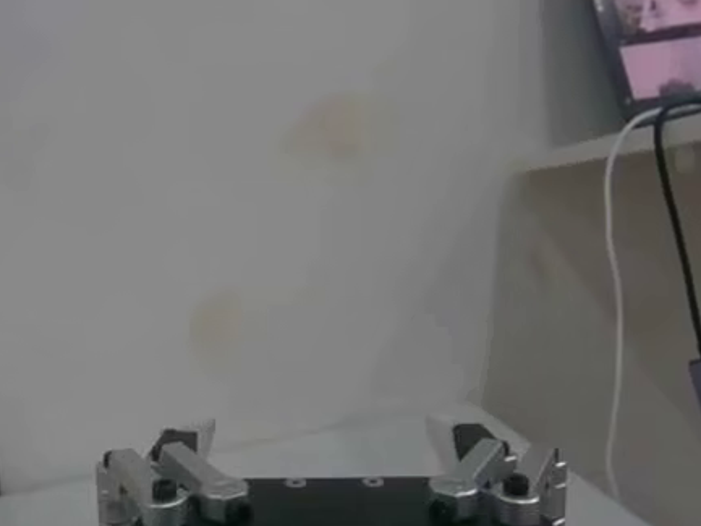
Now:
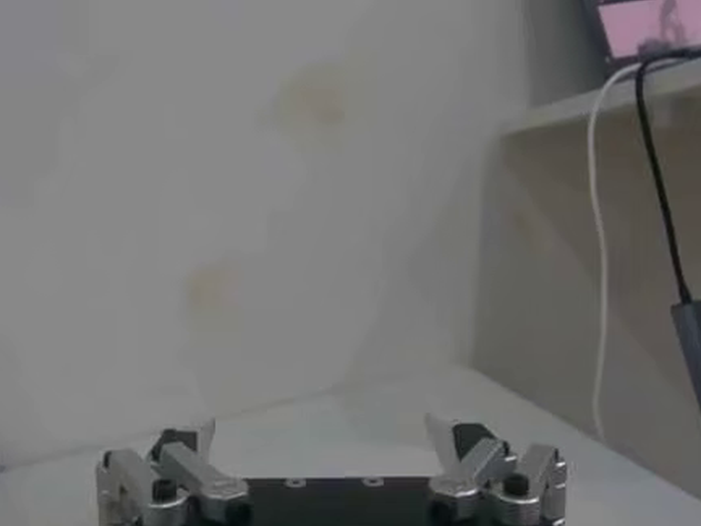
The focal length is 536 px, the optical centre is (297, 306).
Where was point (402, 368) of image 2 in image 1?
[411, 405]
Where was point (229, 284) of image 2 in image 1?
[238, 315]
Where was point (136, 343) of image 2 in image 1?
[144, 371]
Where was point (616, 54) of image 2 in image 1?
[636, 95]
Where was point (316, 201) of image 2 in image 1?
[329, 235]
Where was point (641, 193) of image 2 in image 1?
[663, 235]
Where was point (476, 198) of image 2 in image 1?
[492, 235]
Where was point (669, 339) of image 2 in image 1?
[690, 385]
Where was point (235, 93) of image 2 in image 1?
[251, 126]
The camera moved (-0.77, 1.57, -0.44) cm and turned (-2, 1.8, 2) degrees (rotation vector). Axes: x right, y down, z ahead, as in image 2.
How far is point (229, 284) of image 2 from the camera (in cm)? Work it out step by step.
Match in image 1: (238, 315)
Lens distortion: small
Corrected for the turn = (238, 315) rotated by (2, -1.8, -2) degrees = (221, 299)
Parallax in y = 299 - 284 = 15 px
Pixels from centre = 299 - 306 = -7 px
Depth = (focal length * move down - pixels from centre * move ahead) / parallax = (536 * 1.57 - (-7) * (-0.44)) / 15 = (841.52 - 3.08) / 15 = 838.44 / 15 = 55.9 cm
